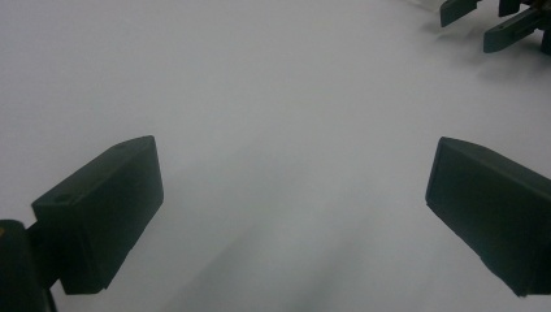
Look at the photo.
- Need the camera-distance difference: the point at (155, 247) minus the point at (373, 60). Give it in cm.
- approximately -14.2 cm
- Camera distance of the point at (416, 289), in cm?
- approximately 12.3 cm
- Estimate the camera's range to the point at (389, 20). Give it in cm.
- approximately 33.6 cm
